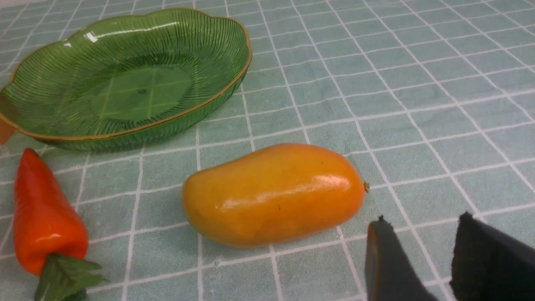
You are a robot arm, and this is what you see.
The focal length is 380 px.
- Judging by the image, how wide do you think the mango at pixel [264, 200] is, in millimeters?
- roughly 63 mm
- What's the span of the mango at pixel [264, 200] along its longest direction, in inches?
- I make the mango at pixel [264, 200] about 4.4 in.
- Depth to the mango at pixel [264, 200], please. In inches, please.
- Roughly 8.9 in from the viewpoint.
